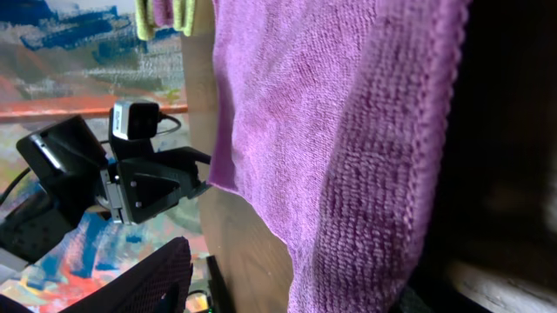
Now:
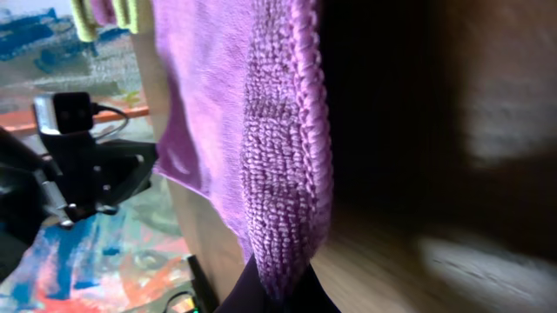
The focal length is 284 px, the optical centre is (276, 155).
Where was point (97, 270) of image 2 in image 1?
[119, 255]
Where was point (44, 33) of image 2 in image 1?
[104, 28]
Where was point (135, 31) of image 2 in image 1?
[188, 34]
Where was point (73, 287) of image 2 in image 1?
[95, 267]
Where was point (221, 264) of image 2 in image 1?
[244, 271]
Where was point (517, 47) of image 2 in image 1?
out of view
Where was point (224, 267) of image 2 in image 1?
[246, 272]
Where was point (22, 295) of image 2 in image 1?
[50, 267]
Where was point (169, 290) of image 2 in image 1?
hidden
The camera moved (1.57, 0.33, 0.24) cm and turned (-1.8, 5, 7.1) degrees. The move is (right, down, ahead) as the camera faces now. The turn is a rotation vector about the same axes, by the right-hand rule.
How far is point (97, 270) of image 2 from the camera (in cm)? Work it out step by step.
Match in image 1: (119, 255)
Lens distortion: small
Corrected for the turn = (119, 255) rotated by (1.8, -5, -7.1) degrees = (101, 271)
Parallax in x = 101 - 97 = 4 px, too small to triangulate
Depth: about 113.5 cm
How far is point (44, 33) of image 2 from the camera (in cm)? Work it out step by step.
Match in image 1: (104, 28)
Lens distortion: small
Corrected for the turn = (104, 28) rotated by (1.8, -5, -7.1) degrees = (49, 34)
Parallax in x = 49 - 44 = 5 px, too small to triangulate
Depth: about 95.9 cm
